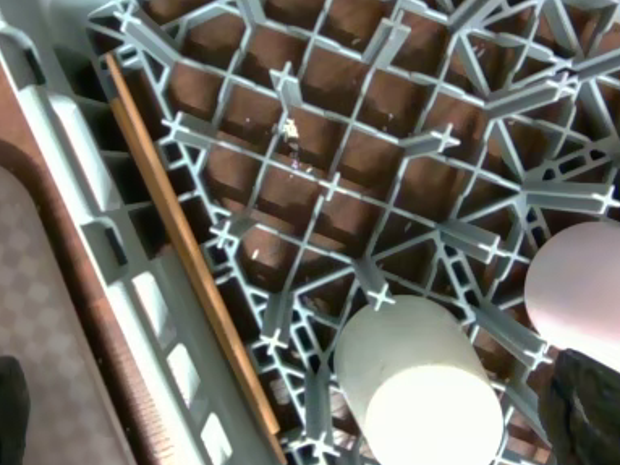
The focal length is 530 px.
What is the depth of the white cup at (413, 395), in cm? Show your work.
Actual size ≈ 6.1 cm
Opposite edges: (357, 424), (480, 362)
Size in pixels = sqrt((480 - 357)^2 + (424 - 362)^2) = 138 px
Depth = focal length * actual size / size in pixels = 530 * 6.1 / 138 = 23.4 cm
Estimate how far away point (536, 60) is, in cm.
30.0
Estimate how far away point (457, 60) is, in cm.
30.5
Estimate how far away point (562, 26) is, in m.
0.29
